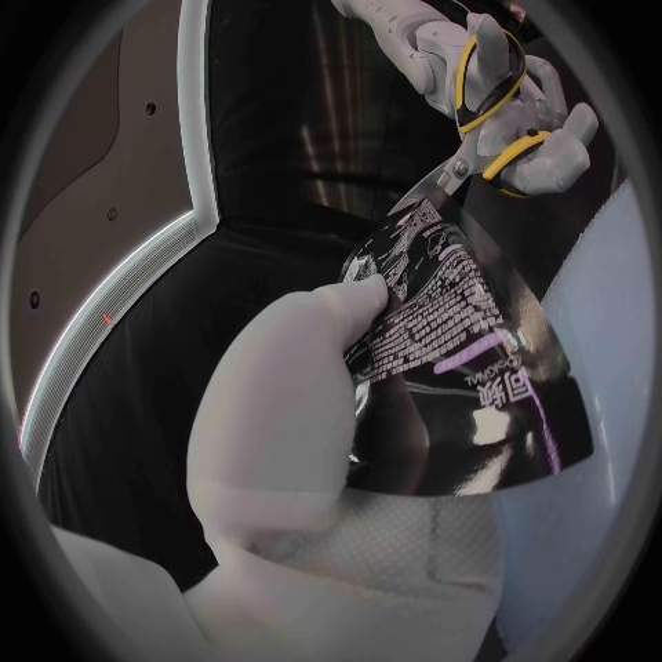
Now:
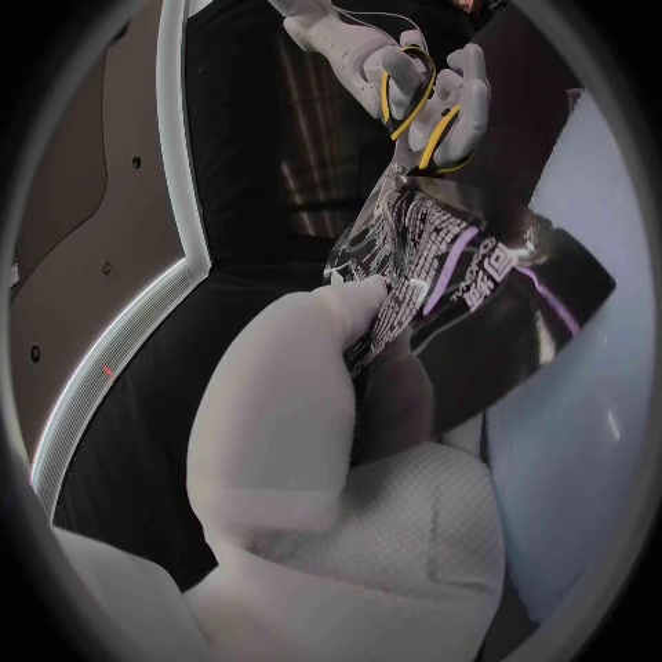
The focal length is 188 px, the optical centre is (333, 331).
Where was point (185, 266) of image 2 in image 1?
[192, 219]
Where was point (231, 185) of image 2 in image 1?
[246, 142]
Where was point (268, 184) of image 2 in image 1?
[285, 145]
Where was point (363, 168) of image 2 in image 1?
[386, 147]
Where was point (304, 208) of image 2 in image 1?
[320, 177]
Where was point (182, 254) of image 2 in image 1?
[190, 206]
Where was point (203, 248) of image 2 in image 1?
[212, 203]
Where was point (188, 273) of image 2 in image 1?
[194, 226]
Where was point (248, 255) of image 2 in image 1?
[258, 216]
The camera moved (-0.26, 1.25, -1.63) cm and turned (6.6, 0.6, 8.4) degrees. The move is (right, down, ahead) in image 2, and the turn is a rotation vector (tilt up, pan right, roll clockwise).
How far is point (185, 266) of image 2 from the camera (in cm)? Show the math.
Match in image 1: (192, 219)
Lens distortion: too large to triangulate
Depth ≈ 106.7 cm
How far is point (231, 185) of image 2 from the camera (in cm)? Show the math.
Match in image 1: (246, 142)
Lens distortion: too large to triangulate
Depth ≈ 94.3 cm
